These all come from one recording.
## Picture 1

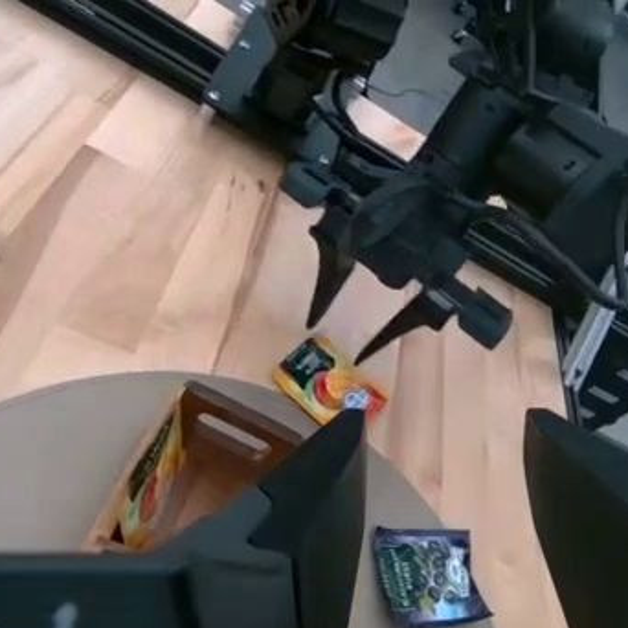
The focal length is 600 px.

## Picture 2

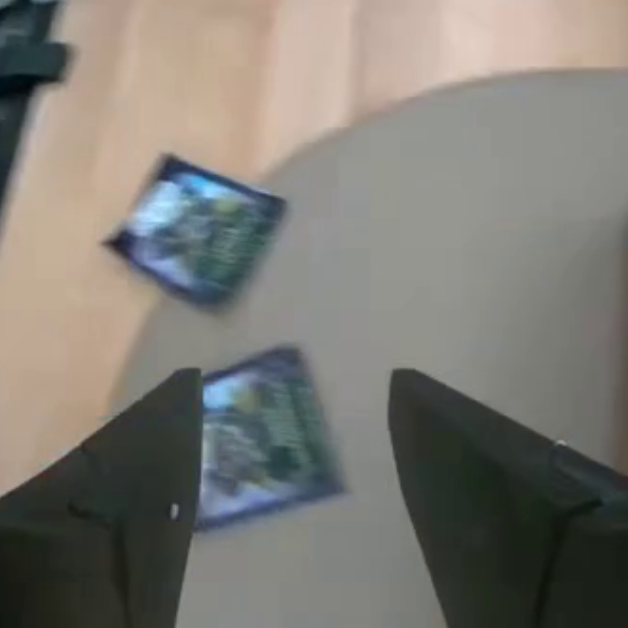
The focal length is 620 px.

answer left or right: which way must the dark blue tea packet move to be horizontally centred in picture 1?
left
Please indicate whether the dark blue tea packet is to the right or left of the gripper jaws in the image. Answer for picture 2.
left
